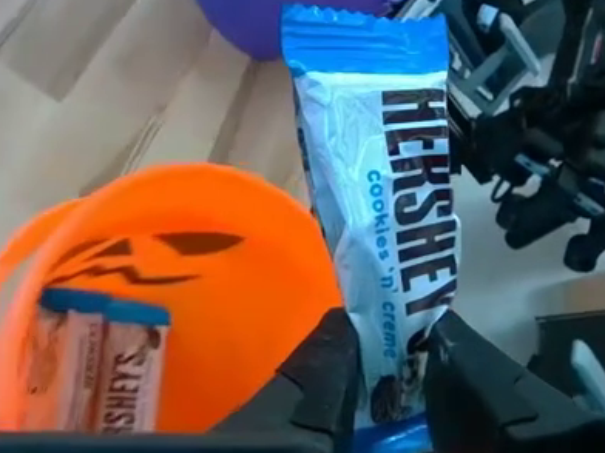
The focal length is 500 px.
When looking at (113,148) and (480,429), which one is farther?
(113,148)

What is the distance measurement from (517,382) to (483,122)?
669 millimetres

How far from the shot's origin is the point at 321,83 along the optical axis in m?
0.088

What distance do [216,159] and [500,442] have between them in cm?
31.7

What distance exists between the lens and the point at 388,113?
0.296 feet

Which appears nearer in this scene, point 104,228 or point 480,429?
point 480,429

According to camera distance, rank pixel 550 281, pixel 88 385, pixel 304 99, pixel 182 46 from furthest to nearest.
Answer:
pixel 550 281 → pixel 182 46 → pixel 88 385 → pixel 304 99

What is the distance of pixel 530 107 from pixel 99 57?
20.23 inches

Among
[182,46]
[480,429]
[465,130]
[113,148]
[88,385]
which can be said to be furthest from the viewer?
[465,130]

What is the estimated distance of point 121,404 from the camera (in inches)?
9.05

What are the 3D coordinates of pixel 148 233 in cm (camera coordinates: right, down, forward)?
(-6.5, 0.3, 22.0)

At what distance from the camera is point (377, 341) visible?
0.298 ft

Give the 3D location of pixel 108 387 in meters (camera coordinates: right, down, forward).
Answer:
(-0.088, 0.074, 0.232)

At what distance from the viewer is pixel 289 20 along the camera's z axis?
0.090 meters

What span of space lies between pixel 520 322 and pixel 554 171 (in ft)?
8.827

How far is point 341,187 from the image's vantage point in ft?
0.289

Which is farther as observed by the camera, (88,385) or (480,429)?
(88,385)

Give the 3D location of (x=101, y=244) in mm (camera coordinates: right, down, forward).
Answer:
(-83, 8, 213)

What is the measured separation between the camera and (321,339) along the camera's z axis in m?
0.086

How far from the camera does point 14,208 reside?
0.249 m

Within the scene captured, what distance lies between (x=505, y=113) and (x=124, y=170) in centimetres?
53.1

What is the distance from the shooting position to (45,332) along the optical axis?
0.233m

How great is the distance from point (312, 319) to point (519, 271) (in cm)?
320.8
